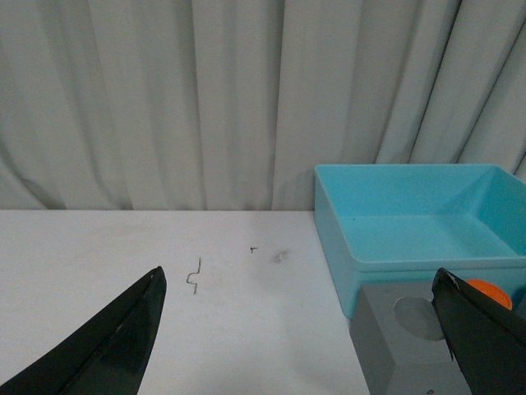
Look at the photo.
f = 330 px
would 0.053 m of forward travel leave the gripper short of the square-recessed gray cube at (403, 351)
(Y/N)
Y
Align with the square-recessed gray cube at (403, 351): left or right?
I'm going with right.
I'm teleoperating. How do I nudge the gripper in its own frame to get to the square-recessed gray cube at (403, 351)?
The gripper should go 0.109 m to the right, 0.177 m down and 0.097 m forward.
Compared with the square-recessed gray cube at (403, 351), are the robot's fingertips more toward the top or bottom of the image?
The robot's fingertips are closer to the top edge than the square-recessed gray cube at (403, 351).
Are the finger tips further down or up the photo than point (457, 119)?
In the photo, the finger tips appear further down.
